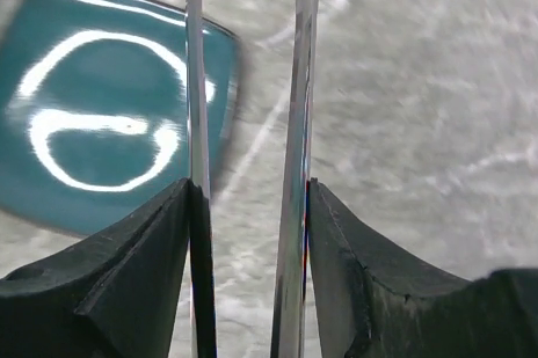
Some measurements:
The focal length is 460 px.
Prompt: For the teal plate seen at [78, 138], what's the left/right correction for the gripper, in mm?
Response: Left by 135 mm

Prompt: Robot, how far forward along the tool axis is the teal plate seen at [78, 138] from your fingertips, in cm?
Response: 13.4 cm

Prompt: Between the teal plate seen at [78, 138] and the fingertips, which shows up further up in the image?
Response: The teal plate seen at [78, 138]

